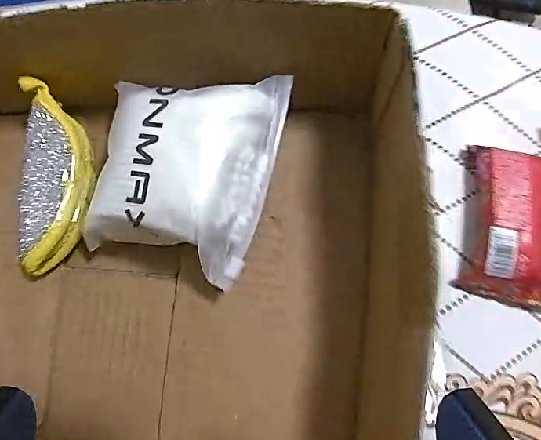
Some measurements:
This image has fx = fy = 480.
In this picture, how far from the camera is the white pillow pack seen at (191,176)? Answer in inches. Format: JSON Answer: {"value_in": 9.9}
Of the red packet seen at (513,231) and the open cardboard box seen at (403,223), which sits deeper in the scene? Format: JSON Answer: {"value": "red packet"}
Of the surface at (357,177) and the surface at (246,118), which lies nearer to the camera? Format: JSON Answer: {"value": "surface at (246,118)"}
